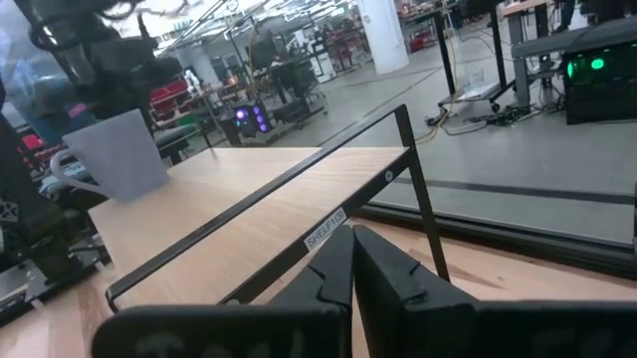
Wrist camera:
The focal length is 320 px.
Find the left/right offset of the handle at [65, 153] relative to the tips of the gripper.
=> Just about 29 cm to the left.
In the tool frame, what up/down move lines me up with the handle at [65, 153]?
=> You'd move 4 cm down.
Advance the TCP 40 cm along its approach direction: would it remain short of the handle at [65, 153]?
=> no
